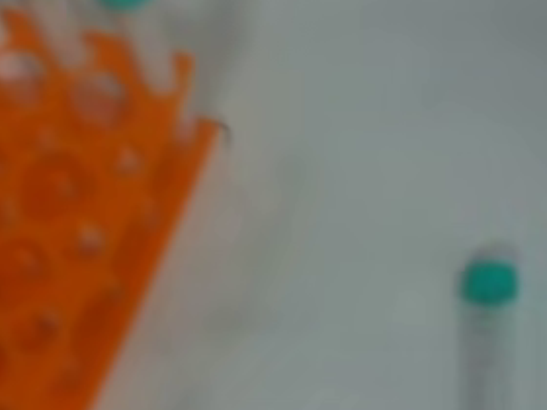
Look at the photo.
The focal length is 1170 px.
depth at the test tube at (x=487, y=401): 43 centimeters
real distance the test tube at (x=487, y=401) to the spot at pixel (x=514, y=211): 8 centimeters
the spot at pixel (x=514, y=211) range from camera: 46 centimeters
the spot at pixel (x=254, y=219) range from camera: 48 centimeters
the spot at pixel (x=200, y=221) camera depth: 48 centimeters
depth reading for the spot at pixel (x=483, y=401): 43 centimeters
